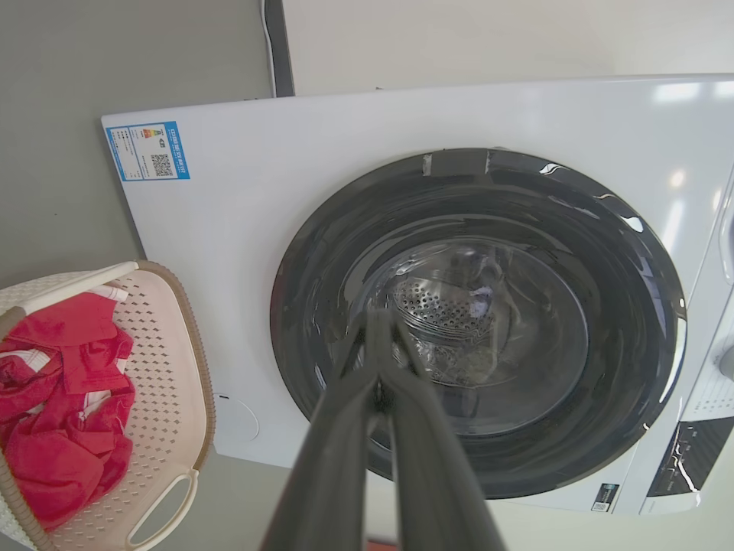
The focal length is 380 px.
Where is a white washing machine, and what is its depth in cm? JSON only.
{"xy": [582, 220], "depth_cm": 38.5}
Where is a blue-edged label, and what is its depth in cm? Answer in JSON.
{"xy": [147, 146], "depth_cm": 43.4}
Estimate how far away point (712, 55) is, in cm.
47.6
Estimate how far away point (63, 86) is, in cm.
40.5
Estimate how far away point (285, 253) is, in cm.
43.5
